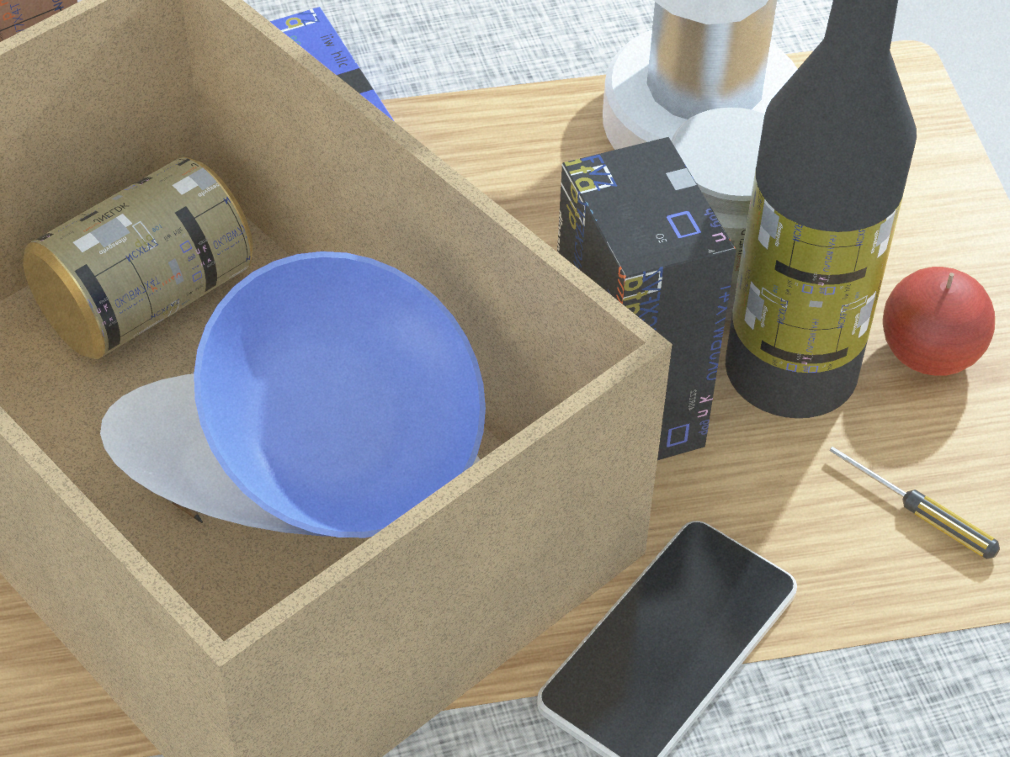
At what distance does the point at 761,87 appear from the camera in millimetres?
1212

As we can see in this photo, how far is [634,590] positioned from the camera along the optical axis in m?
1.02

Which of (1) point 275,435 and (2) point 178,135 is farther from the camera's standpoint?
(2) point 178,135

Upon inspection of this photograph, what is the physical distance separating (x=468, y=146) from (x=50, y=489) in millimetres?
461

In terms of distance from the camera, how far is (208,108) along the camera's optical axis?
1155 millimetres

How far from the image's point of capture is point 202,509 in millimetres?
941

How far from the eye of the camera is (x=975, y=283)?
3.628 ft

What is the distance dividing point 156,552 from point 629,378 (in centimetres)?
28.8

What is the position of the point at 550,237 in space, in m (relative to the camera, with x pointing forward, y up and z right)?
(1.194, 0.085, 0.028)

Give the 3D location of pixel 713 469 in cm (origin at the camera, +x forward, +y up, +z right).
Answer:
(108.5, -5.0, 11.4)

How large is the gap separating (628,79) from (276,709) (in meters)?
0.53

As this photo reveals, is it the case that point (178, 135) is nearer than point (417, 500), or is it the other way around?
point (417, 500)

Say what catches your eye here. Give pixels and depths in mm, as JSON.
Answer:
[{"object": "can", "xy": [138, 256], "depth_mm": 1085}, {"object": "phone", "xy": [667, 645], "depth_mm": 1003}]

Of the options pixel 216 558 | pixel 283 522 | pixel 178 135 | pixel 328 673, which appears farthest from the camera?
pixel 178 135

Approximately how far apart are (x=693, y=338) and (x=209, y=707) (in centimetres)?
32.0

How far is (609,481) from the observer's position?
0.96 metres

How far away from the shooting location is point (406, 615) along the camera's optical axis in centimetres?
89.4

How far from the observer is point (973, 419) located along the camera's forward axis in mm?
1111
